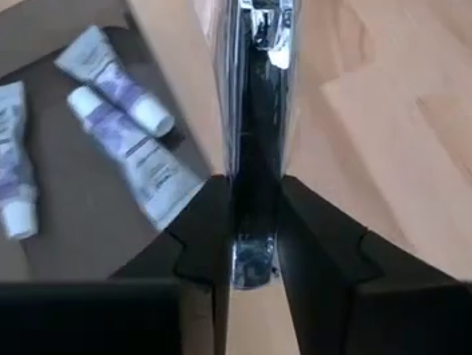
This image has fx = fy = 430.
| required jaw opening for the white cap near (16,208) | 1.7 centimetres |
